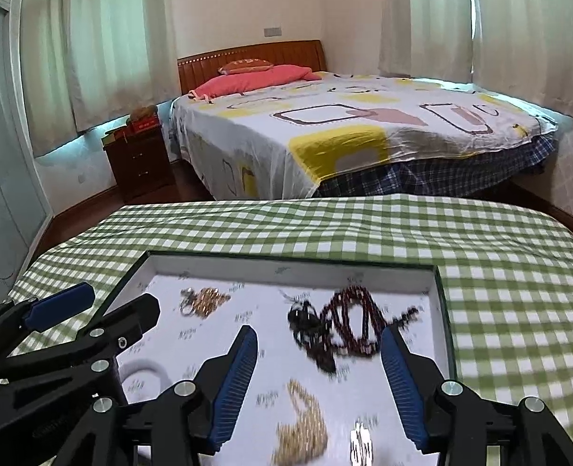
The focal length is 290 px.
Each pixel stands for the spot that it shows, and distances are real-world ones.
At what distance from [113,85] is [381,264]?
2.45m

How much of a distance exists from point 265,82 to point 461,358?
2.09 meters

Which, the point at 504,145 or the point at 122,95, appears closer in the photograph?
the point at 504,145

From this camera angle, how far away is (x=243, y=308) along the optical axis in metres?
0.28

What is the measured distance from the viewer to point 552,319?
19.2cm

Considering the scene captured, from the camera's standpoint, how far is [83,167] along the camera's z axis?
6.522 ft

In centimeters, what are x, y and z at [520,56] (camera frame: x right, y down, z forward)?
(110.8, -93.6, 88.7)

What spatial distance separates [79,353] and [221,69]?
2.49 meters

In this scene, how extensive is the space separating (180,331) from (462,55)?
6.093ft

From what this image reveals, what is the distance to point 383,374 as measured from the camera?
0.646ft

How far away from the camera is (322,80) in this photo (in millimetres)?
1989

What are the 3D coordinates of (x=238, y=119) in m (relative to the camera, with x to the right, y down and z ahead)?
(-0.140, -0.319, 0.767)

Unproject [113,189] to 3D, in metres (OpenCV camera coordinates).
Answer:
(-1.516, -0.409, 2.192)

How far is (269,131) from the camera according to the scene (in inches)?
23.56

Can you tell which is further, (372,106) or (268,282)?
(372,106)

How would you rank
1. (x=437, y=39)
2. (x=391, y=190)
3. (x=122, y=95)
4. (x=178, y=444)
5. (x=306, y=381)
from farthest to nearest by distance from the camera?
(x=122, y=95) > (x=437, y=39) > (x=391, y=190) > (x=306, y=381) > (x=178, y=444)

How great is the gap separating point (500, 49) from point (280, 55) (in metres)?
1.89

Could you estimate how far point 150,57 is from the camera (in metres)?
1.82

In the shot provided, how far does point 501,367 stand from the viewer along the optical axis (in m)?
0.17

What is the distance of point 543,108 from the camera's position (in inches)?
36.66

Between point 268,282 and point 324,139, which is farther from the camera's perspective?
point 324,139

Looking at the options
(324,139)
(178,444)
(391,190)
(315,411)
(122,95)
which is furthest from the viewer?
(122,95)

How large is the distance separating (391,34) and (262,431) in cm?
223.2
